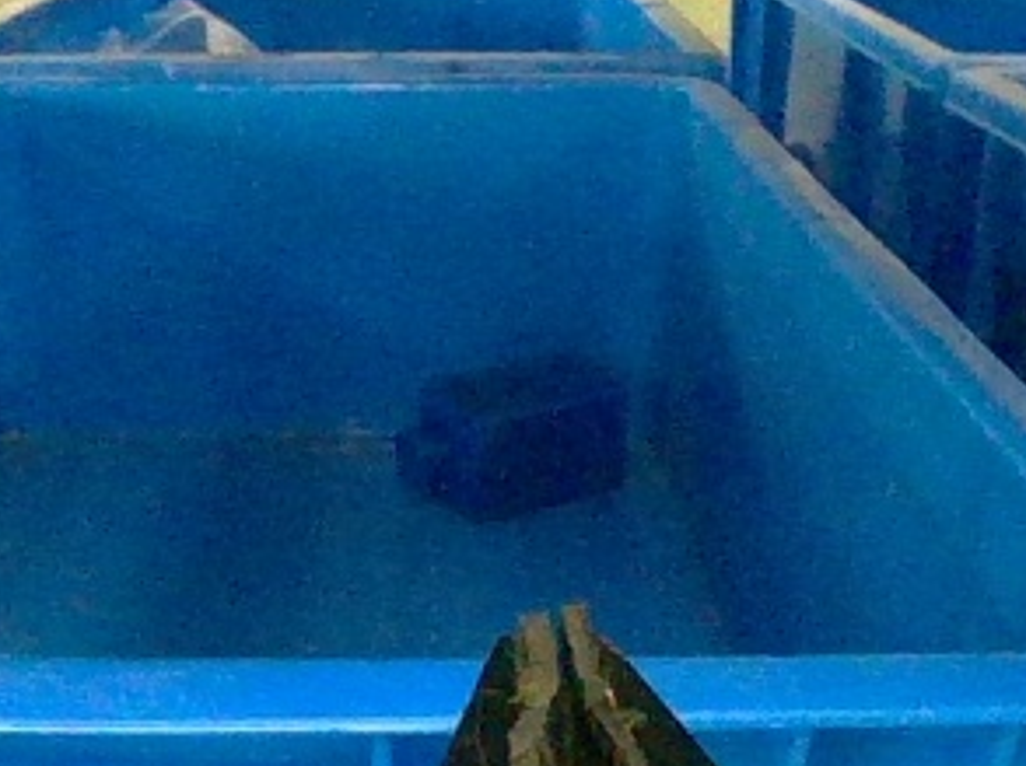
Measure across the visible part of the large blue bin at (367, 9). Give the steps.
Real size ≈ 34.1 cm
Opposite edges: (20, 5), (678, 14)
Apparent size = √((678 − 20)² + (14 − 5)²) = 658 px
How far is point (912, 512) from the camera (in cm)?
28.8
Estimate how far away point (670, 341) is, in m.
0.542
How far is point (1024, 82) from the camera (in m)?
0.549
